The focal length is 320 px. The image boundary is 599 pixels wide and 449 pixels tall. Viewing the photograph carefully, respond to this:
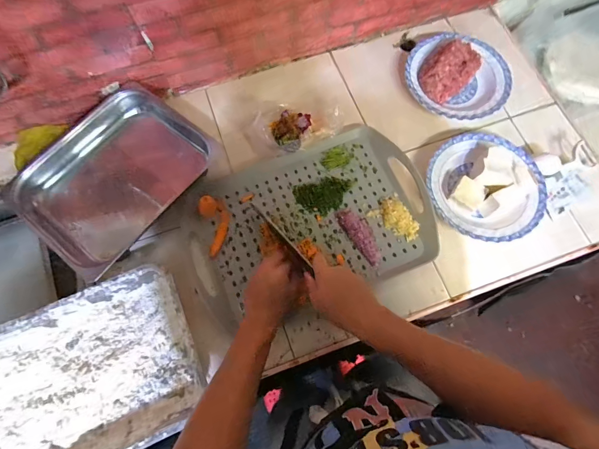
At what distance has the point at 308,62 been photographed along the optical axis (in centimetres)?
73.2

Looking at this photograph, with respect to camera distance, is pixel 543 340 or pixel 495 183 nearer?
pixel 495 183

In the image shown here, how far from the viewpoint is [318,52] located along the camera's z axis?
735 millimetres

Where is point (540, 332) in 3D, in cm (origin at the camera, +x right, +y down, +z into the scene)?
(106.4, 47.5, 143.2)

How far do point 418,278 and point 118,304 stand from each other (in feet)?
1.78

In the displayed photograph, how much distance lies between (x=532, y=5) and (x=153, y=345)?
1174 millimetres

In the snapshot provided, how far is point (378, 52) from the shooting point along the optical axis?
740mm

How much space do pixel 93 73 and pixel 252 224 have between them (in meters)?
0.41

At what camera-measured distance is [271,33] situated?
2.117 ft

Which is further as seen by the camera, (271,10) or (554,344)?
(554,344)

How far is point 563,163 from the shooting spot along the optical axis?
651 millimetres

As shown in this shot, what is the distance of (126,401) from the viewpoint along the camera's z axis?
529mm

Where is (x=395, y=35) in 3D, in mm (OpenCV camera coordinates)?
(225, -442, 757)

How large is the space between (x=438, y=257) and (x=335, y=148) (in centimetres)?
29.3

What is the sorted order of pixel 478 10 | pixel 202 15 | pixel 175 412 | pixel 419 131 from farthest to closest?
1. pixel 478 10
2. pixel 419 131
3. pixel 202 15
4. pixel 175 412

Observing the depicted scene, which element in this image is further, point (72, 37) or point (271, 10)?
point (271, 10)

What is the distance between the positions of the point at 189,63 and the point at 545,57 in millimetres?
861

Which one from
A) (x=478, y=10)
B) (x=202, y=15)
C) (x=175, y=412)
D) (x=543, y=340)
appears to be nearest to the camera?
(x=175, y=412)

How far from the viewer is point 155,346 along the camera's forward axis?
1.838 feet

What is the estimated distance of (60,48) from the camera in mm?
556

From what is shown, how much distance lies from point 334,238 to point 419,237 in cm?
15.8

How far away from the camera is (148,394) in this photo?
536 mm

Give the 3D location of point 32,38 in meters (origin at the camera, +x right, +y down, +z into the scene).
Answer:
(-0.431, -0.301, 0.523)
